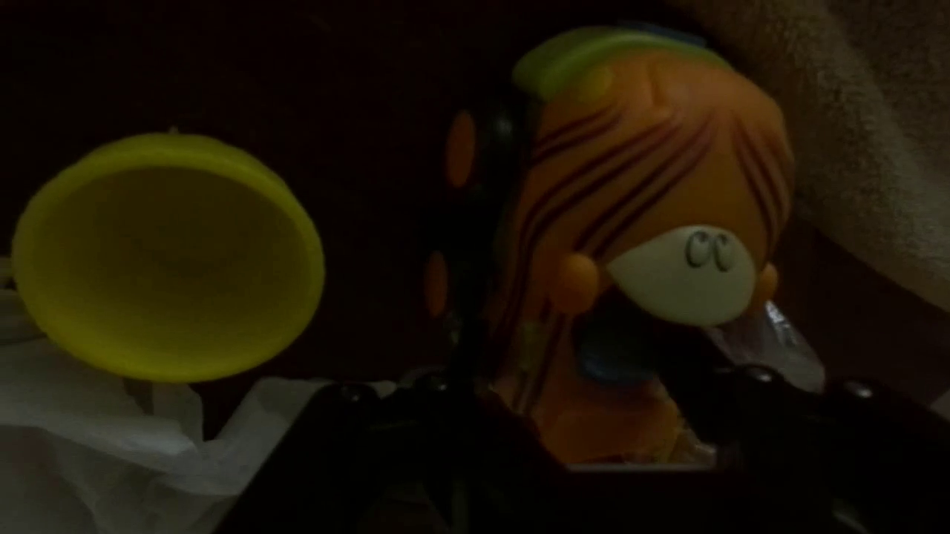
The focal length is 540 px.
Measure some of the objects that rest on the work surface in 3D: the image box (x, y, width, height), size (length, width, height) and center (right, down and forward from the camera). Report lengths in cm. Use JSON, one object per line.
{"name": "yellow bowl", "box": [12, 134, 312, 248], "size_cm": [5.8, 5.7, 3.6], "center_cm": [-6.9, -0.6, 13.2]}

